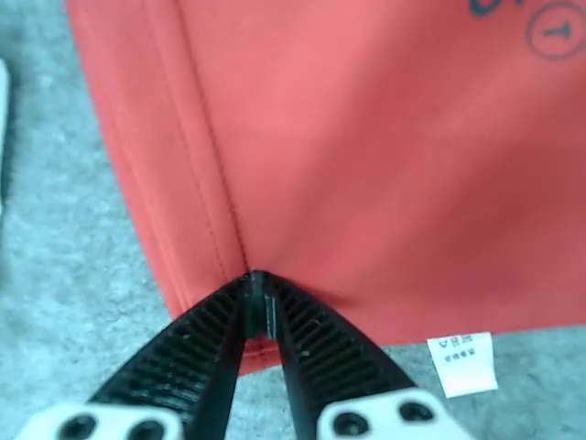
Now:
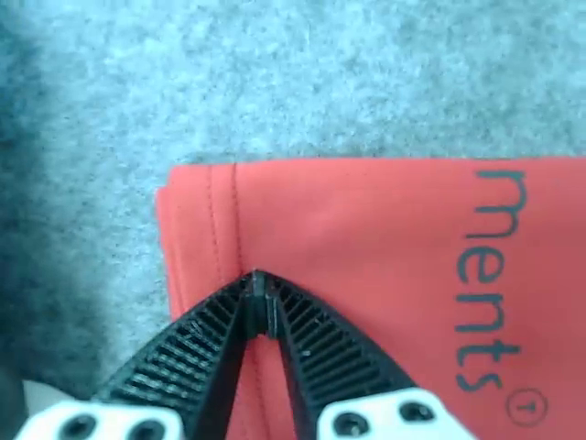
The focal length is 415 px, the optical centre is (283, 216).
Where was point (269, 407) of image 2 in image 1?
[187, 14]
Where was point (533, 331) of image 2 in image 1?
out of view
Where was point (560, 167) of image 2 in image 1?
out of view
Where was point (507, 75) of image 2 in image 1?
out of view
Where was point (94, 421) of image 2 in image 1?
on the gripper
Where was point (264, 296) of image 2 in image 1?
moved
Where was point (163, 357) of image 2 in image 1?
on the gripper
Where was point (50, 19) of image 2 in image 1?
out of view
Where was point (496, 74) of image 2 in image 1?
out of view
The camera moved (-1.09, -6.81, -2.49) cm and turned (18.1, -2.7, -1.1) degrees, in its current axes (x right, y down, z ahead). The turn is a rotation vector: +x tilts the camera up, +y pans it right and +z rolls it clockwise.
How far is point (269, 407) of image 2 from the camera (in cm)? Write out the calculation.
Match in image 1: (187, 14)
Lens distortion: small
With the camera's turn undone = (187, 14) rotated by (-18.1, 2.7, 1.1) degrees = (218, 158)
Shift in y = 158 - 407 = -249 px
Pixels from centre = 158 - 216 = -58 px
Depth = (focal length * move down - pixels from centre * move ahead) / shift = (415 * (-6.81) - (-58) * (-2.49)) / (-249) = (-2826.15 - 144.42) / (-249) = -2970.57 / (-249) = 11.9 cm
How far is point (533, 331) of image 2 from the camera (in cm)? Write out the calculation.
Match in image 1: out of view, so can't triangulate
Depth by eye: about 11.4 cm
